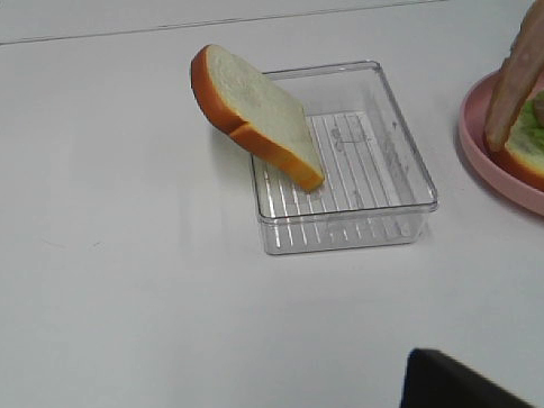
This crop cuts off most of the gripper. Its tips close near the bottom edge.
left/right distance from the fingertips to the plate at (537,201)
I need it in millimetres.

Estimate: 268 mm right.

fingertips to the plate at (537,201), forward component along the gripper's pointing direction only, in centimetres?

30.6 cm more.

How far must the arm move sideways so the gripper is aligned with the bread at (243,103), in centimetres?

4.6 cm right or so.

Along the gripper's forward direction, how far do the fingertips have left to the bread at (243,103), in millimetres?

Still 350 mm.

